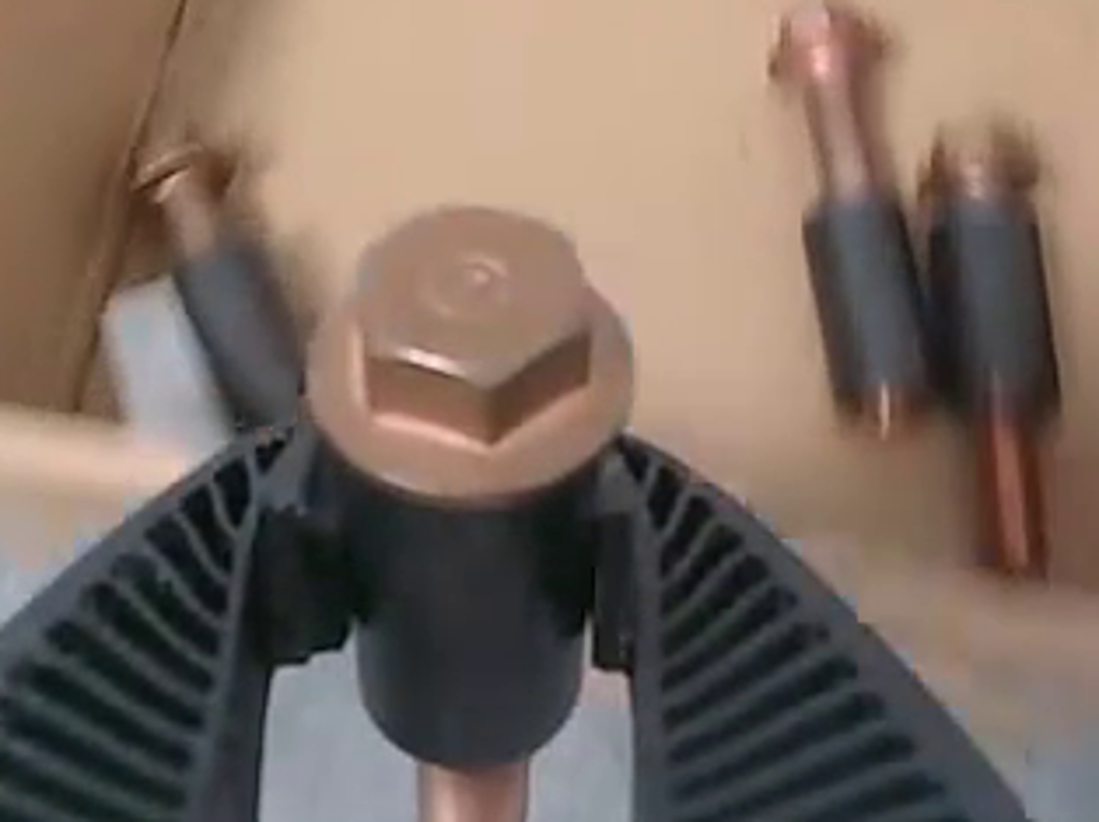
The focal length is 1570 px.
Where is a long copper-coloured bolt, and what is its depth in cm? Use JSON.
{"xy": [985, 239], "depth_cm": 26.8}
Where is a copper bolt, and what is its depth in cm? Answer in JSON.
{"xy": [470, 806], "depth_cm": 13.5}
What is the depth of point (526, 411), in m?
0.107
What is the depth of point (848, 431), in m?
0.271
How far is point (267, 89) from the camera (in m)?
0.310
